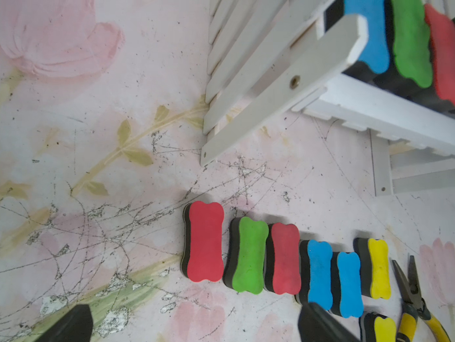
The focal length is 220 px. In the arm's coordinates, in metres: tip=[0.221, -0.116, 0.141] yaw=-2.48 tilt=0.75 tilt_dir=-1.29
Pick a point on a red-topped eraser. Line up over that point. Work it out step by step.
Red-topped eraser: pixel (203, 262)
Going straight down, the gripper lands at: (151, 276)
Error right in the image: about 0.045 m
Error up in the image: about 0.012 m
Image right, in the arm's axes = (cos(yaw), sin(yaw)) = (cos(-2.48), sin(-2.48)) = (-0.789, -0.614)
Image up, in the arm's axes = (-sin(yaw), cos(yaw)) = (0.614, -0.789)
Move = error right * image right + error up * image up = 0.045 * (-0.789, -0.614) + 0.012 * (0.614, -0.789) = (-0.028, -0.037) m
Goal = tip + move = (0.221, -0.116) + (-0.028, -0.037) = (0.193, -0.153) m
Distance to move = sqrt((-0.028)^2 + (-0.037)^2) = 0.046 m
Lined up already (within 0.02 m)? 0.046 >= 0.02, so no
